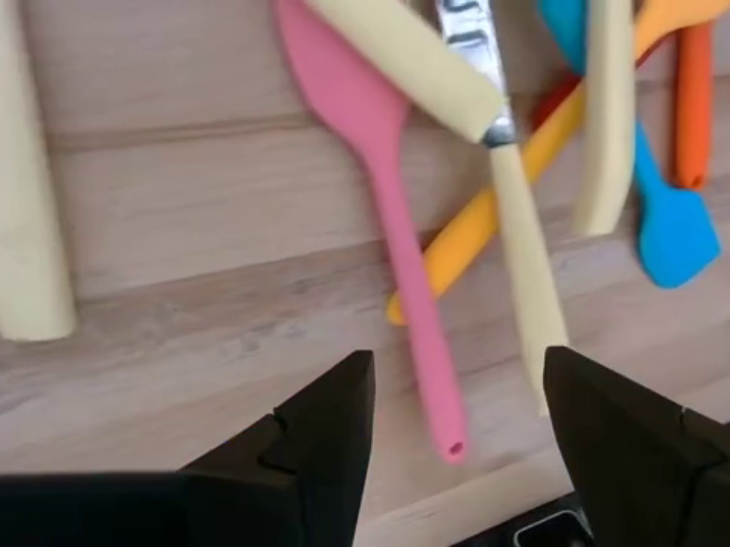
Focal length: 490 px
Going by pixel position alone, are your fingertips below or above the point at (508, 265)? below
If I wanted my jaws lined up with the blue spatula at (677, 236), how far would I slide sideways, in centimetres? right: 11.5 centimetres
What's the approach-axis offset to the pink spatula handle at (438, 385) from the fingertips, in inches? 2.6 inches
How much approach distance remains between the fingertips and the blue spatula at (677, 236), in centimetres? 12.8 centimetres
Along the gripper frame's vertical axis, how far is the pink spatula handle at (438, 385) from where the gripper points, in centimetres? down: 4.6 centimetres
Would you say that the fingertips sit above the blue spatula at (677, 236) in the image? no
